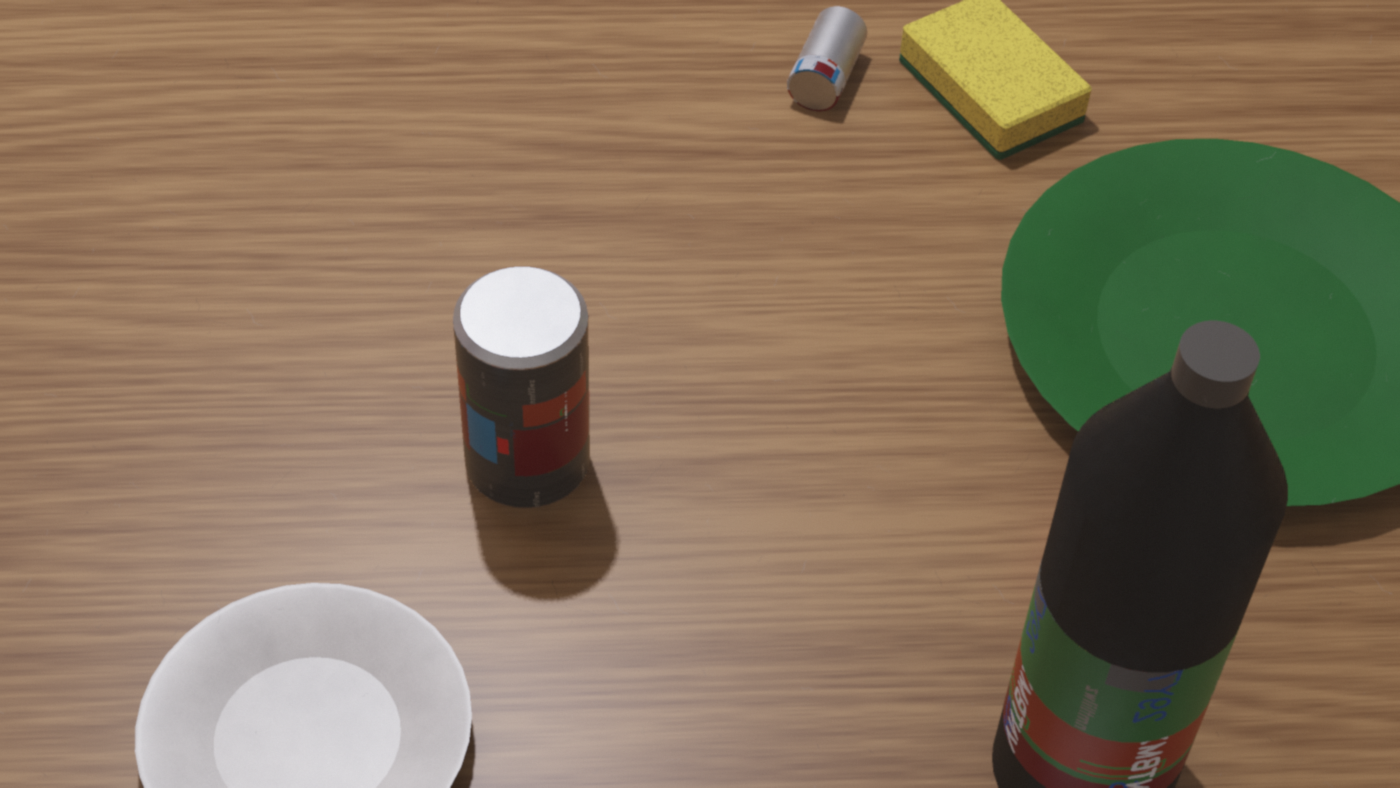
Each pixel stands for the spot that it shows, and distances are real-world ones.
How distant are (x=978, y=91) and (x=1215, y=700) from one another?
41.3 cm

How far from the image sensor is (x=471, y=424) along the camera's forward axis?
1.12 m

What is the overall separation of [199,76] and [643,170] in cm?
28.1

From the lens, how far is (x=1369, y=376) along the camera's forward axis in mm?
1232

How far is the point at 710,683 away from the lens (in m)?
1.10

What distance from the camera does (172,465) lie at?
3.846ft

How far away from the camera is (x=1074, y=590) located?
3.006ft

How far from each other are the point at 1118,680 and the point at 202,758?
432 millimetres

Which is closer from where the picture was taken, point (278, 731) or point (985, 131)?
point (278, 731)

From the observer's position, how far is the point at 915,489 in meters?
1.18

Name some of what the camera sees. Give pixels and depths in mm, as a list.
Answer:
- plate [1237, 263]: 1282 mm
- bottle [1144, 576]: 879 mm

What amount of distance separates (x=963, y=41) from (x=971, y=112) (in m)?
0.05

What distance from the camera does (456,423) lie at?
1.20 m

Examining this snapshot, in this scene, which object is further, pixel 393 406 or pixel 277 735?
pixel 393 406

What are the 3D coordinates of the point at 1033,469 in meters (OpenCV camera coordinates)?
(0.178, 0.040, 1.189)

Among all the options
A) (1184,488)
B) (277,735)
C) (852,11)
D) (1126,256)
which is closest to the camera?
(1184,488)

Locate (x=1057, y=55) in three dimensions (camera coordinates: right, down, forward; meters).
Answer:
(0.217, -0.206, 1.352)

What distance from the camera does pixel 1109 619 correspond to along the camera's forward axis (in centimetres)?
90.9
